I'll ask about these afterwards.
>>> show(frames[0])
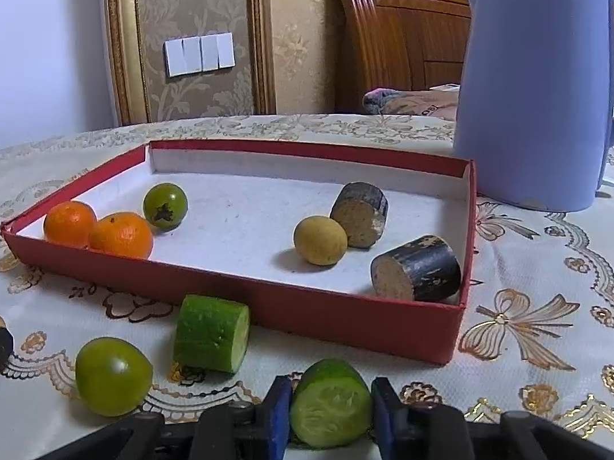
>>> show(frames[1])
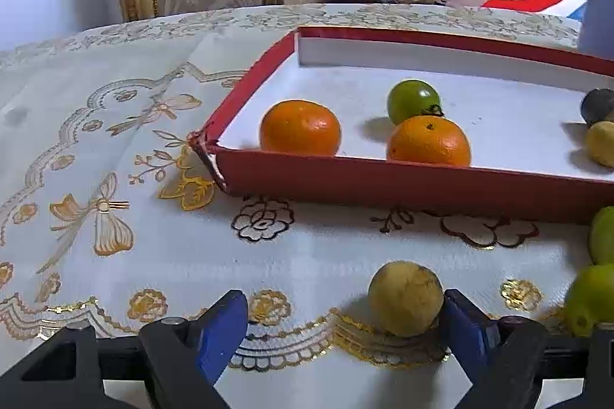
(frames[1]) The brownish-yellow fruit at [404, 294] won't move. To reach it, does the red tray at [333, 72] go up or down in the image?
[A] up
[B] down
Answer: [B] down
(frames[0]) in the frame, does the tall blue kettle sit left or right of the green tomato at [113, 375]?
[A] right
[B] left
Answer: [A] right
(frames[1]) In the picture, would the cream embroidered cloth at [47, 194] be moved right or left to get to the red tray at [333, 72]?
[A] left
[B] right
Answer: [B] right
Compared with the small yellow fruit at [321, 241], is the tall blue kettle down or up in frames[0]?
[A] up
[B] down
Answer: [A] up
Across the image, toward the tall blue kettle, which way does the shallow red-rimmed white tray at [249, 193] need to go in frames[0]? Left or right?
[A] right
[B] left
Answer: [A] right
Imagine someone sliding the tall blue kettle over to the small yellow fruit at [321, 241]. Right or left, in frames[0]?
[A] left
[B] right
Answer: [A] left
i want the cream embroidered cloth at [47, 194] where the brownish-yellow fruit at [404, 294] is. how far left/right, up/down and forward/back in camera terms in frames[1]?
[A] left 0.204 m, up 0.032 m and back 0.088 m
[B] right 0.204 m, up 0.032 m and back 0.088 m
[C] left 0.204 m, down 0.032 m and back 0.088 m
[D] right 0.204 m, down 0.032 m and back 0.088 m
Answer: [D] right 0.204 m, down 0.032 m and back 0.088 m
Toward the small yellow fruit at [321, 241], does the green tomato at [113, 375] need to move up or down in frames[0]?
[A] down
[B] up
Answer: [B] up
